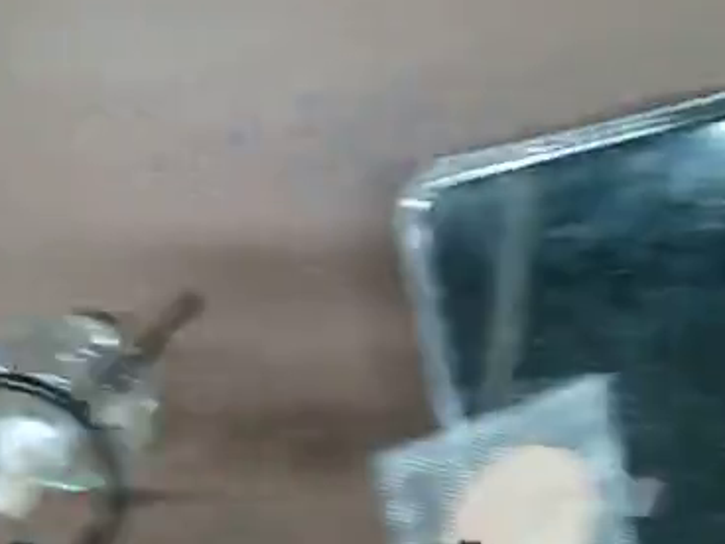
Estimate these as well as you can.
The mat at <528, 509> sits 378 mm from the camera.
From where the picture was taken, pixel <438, 158> is about 361 mm away.
Relative to the camera, pixel <570, 310> sits at a depth of 380 mm.
The estimated depth of pixel <450, 525> from the camera is 363 mm.
Pixel <570, 310> and the mat at <528, 509> are 100 mm apart.
The camera is separated from pixel <71, 81> by 334 mm.
Pixel <345, 286> sits 364 mm from the camera.
Between pixel <450, 525> and pixel <597, 12>, the distance is 247 mm.
